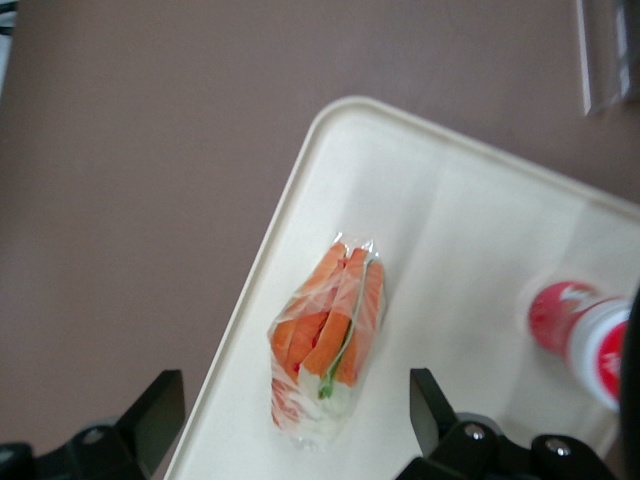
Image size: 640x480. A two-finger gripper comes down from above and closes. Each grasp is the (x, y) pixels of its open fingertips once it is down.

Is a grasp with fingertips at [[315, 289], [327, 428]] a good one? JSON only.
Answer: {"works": false, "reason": "slips"}

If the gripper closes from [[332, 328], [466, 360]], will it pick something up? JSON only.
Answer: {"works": false, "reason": "finger_hits_object"}

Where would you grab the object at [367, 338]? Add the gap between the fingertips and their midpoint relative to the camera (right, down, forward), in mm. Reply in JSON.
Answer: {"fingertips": [[257, 345], [384, 374]], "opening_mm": 71, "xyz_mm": [-3, 66, 211]}

